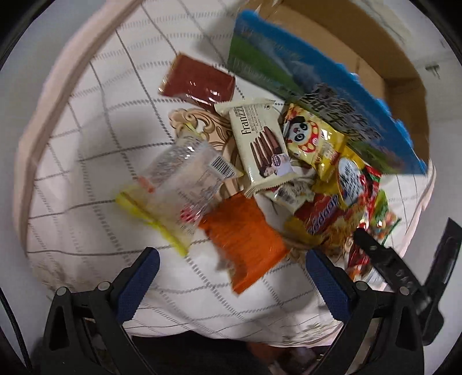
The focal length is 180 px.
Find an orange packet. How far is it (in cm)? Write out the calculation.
Pixel: (245, 239)
Opposite edges: (215, 206), (265, 274)
Size in the image = √((265 - 215)² + (274 - 206)²) = 84 px
Real size ≈ 8.8 cm
Depth = focal length · real size / size in the image = 180 · 8.8 / 84 = 18.9 cm
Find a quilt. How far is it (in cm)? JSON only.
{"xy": [87, 161], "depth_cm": 13.5}
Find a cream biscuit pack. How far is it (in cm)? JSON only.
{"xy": [260, 147], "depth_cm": 18.5}
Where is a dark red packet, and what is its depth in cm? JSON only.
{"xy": [199, 82], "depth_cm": 15.6}
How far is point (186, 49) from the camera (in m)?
0.14
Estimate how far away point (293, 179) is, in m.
0.21
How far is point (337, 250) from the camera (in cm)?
22.6
